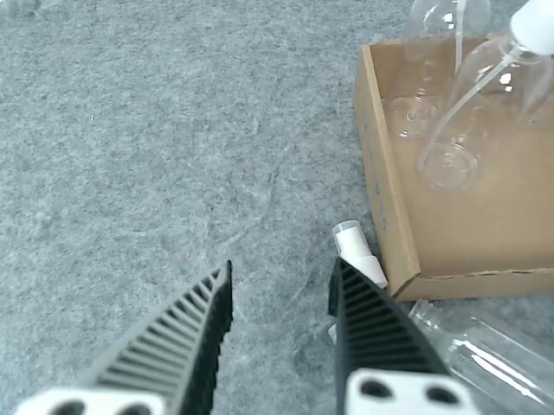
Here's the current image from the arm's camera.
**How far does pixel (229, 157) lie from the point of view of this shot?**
I'd estimate 278 millimeters.

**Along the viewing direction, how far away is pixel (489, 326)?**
Depth: 216 millimeters.

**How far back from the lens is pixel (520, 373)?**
It's 204 millimeters away.

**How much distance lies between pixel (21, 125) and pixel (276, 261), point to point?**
Somewhere around 228 millimeters.

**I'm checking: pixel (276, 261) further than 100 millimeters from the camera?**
Yes.

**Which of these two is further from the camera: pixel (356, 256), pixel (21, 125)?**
My answer is pixel (21, 125).

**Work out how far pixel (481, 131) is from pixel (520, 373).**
About 158 millimeters apart.

